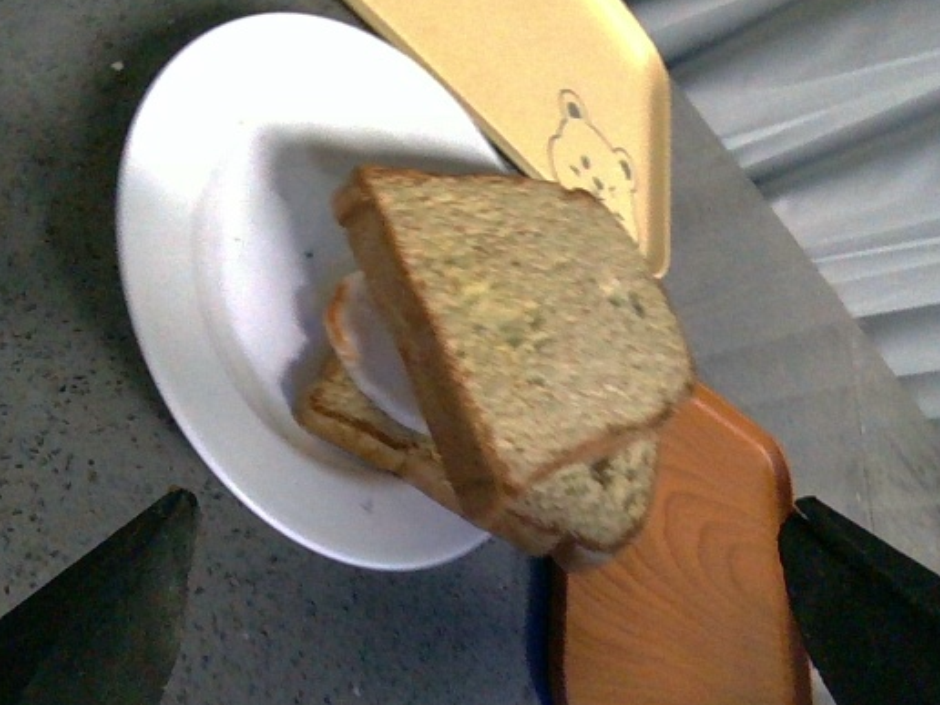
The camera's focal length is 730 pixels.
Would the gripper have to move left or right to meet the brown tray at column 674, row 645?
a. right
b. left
a. right
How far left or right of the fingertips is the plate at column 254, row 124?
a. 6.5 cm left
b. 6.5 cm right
a. 6.5 cm left
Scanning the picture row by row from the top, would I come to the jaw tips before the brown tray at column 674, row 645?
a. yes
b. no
a. yes
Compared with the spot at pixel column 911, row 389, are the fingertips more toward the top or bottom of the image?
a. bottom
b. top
a. bottom
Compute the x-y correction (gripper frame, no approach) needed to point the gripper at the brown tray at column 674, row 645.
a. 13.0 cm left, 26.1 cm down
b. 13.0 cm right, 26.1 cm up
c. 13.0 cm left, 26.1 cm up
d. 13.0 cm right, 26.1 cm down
d. 13.0 cm right, 26.1 cm down
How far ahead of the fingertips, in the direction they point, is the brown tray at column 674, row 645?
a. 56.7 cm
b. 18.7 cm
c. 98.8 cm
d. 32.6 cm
b. 18.7 cm
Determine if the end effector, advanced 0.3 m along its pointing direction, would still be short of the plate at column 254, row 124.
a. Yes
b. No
b. No
